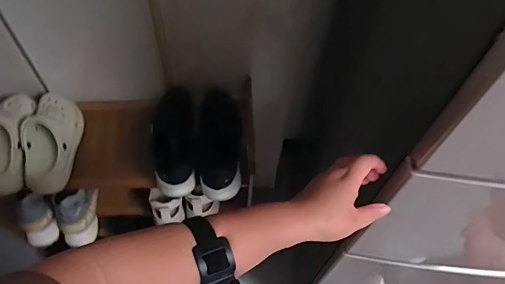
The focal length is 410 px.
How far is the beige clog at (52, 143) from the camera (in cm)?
88.6
